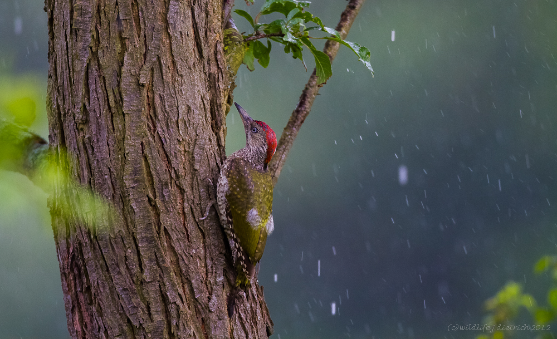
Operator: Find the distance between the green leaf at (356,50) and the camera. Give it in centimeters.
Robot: 86 cm.
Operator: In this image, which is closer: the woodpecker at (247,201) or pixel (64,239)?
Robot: Pixel (64,239).
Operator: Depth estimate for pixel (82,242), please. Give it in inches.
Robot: 30 in.
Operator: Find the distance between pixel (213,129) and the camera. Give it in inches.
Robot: 33 in.
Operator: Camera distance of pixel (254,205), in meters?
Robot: 0.96 m.
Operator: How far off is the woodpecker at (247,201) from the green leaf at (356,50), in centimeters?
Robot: 28 cm.
